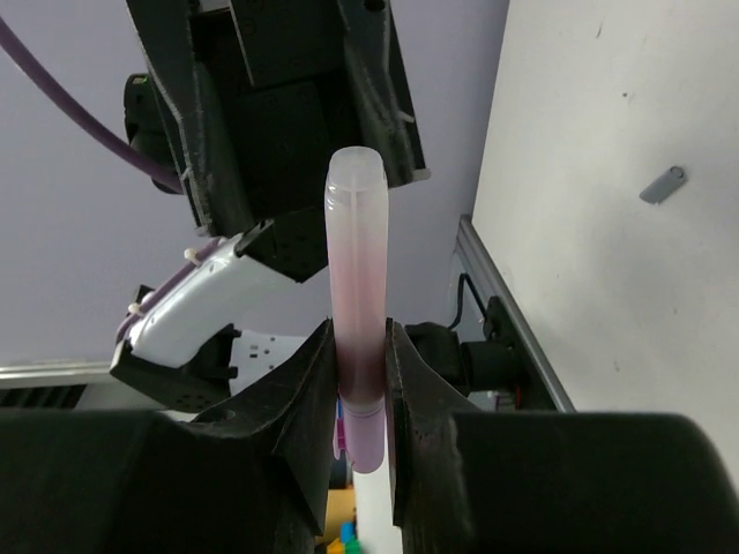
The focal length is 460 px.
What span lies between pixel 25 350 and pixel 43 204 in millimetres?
328

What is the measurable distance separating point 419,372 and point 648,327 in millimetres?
304

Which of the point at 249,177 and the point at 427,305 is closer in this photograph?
the point at 249,177

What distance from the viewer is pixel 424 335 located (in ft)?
1.731

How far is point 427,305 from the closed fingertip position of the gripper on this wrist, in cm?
74.9

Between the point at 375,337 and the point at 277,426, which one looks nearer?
the point at 277,426

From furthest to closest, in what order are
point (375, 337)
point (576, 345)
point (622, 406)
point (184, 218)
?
point (184, 218) → point (576, 345) → point (622, 406) → point (375, 337)

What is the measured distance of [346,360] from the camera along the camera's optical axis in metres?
0.132

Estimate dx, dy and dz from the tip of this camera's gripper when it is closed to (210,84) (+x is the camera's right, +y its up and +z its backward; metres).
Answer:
(-0.051, 0.082, -0.001)

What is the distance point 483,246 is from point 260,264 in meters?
0.440

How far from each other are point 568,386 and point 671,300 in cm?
17.2

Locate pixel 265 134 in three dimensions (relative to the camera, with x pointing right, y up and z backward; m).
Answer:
(-0.046, 0.056, -0.182)

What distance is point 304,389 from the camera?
0.292ft

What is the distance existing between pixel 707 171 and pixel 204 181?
29.7cm

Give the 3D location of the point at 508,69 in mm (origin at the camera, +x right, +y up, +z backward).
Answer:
(164, 258, -569)

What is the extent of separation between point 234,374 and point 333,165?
39.7 cm

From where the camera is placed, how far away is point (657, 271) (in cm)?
32.2

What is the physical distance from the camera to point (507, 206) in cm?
59.0

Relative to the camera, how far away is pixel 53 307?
783mm

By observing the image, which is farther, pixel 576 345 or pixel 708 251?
pixel 576 345

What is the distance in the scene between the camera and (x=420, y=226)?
2.574 feet

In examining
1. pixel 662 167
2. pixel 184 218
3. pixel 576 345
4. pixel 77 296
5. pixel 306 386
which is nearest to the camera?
pixel 306 386

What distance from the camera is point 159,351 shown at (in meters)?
0.404

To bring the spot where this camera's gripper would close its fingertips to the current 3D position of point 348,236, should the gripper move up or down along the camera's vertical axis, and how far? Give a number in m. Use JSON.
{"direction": "up", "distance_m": 0.028}

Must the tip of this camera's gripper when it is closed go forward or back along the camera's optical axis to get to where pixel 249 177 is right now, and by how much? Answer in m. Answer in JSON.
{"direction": "forward", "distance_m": 0.035}

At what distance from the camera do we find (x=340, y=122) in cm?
19.3

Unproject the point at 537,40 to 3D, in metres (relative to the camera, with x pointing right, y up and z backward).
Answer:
(0.173, 0.253, -0.488)
